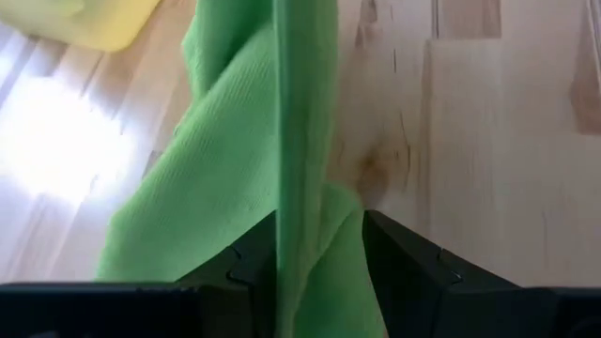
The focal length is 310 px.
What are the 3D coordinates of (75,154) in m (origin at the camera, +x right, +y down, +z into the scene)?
(-0.170, -0.013, 0.225)

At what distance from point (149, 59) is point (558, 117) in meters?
0.277

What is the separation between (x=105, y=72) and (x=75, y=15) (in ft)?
0.147

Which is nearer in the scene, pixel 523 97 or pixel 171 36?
pixel 523 97

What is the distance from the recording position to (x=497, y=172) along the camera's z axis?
0.505 ft

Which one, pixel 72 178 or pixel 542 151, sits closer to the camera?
pixel 542 151

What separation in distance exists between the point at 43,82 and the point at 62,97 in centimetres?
3.4

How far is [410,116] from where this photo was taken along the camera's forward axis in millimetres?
175

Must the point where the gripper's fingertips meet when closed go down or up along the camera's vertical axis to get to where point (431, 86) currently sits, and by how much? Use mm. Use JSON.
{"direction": "up", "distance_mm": 69}

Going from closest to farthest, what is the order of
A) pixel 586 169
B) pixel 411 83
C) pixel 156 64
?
pixel 586 169 → pixel 411 83 → pixel 156 64

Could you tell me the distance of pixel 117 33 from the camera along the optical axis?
24.4 cm

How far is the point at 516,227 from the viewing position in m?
0.143

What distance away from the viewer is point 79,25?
225mm

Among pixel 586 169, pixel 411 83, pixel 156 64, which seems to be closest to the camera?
pixel 586 169

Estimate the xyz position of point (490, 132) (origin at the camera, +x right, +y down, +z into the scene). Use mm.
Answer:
(100, -21, 162)

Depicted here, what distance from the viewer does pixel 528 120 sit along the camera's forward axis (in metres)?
0.159

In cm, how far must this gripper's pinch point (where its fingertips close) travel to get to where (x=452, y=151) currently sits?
9.3

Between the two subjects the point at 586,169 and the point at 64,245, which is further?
the point at 64,245

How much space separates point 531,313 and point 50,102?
0.332 m

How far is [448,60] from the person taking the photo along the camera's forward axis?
0.182 m

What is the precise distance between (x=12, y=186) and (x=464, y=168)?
313 mm

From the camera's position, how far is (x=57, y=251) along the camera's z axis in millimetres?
198

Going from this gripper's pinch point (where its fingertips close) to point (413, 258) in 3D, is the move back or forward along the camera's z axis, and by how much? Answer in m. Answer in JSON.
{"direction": "back", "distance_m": 0.039}

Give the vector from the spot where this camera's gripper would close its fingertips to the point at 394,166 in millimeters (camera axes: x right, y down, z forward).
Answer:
(40, -22, 57)

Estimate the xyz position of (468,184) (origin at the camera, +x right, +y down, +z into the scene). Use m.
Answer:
(0.085, 0.006, 0.155)

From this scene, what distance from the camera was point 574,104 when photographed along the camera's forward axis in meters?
0.157

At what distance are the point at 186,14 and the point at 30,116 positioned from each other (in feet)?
0.513
